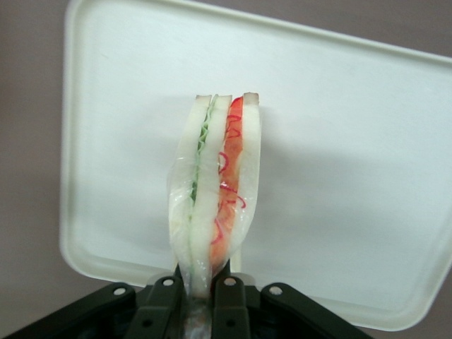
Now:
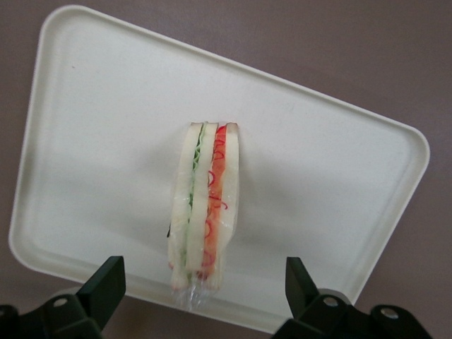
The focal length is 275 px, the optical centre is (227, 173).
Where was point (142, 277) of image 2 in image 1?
hidden
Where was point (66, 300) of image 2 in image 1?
on the gripper
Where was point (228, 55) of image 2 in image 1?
[274, 16]
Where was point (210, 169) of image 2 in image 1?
moved
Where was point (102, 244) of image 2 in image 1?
[156, 243]
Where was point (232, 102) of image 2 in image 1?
[282, 71]
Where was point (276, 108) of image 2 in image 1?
[334, 71]
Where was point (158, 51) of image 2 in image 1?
[195, 23]
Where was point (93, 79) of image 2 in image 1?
[127, 66]
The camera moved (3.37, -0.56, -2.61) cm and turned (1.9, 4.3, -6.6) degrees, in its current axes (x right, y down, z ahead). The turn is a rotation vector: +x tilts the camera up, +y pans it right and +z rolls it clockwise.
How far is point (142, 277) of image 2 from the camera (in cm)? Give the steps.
Match in image 1: hidden, so can't triangulate
Estimated depth ≈ 30.6 cm
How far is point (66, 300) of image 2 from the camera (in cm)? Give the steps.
Match in image 1: it moves with the camera, so can't triangulate
Estimated depth ≈ 10.6 cm
